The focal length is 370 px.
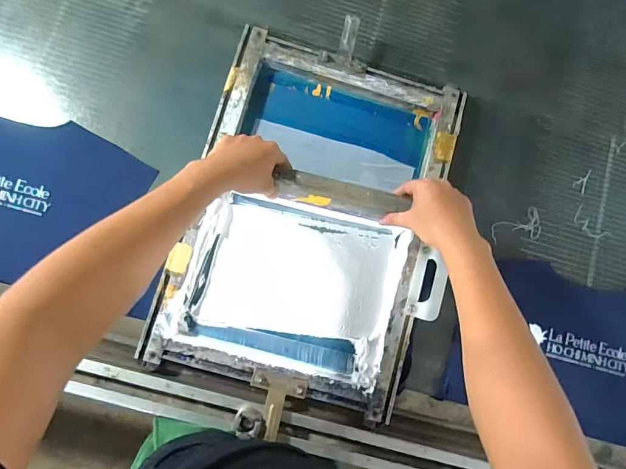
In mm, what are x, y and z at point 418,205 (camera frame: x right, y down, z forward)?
(135, -37, 481)

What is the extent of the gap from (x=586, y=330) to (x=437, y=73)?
0.525 metres

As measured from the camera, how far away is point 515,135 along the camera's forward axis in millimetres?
690

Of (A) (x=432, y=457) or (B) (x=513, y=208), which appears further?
(B) (x=513, y=208)

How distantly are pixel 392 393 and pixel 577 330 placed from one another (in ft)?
1.161

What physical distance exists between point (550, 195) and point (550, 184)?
2.0cm

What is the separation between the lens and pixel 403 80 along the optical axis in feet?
2.141

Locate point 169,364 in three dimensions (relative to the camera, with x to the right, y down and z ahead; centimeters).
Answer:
(-22.2, 20.2, 58.2)

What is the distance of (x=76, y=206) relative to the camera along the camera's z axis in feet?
2.104

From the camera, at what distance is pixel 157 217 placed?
0.370 metres

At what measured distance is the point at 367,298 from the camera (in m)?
0.616

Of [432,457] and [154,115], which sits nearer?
[432,457]

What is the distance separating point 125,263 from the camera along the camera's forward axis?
341 millimetres

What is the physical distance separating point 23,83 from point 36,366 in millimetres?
587

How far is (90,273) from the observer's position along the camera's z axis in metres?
0.310

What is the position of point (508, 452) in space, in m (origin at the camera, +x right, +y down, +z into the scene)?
(0.166, 0.185, 0.318)

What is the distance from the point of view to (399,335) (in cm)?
59.6

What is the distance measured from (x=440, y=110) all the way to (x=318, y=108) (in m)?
0.213

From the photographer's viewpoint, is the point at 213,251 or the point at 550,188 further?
the point at 550,188

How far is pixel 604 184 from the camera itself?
2.277 ft

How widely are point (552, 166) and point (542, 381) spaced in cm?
49.4
